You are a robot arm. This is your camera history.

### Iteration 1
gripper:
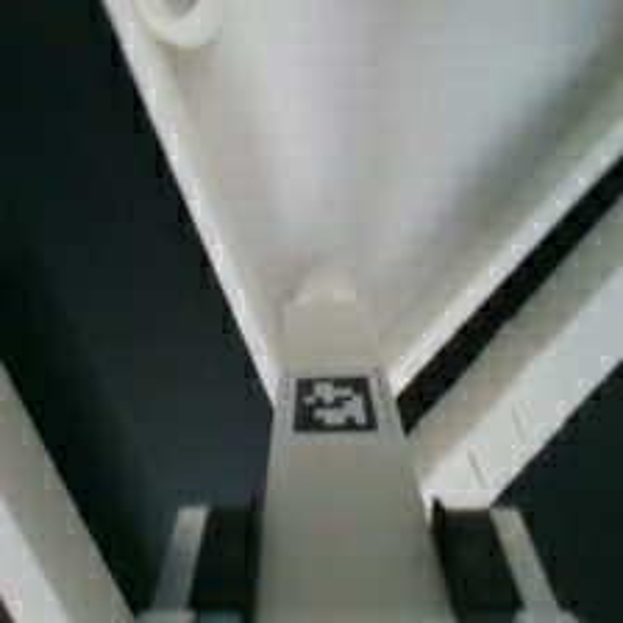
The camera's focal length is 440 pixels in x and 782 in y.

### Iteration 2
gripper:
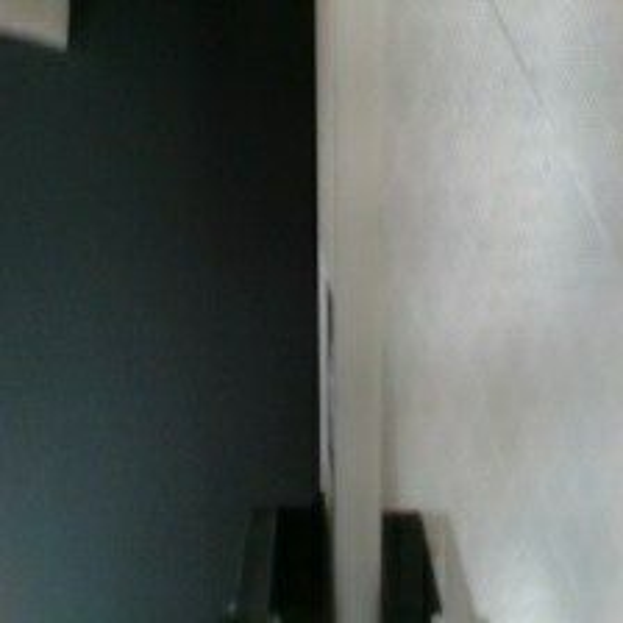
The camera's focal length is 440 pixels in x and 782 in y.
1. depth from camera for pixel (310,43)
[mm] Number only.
94
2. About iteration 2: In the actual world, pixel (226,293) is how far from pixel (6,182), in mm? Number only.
50
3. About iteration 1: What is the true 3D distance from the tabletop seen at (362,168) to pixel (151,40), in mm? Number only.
92
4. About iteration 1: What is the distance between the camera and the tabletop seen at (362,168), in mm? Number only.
197
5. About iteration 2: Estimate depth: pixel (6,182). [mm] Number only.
98
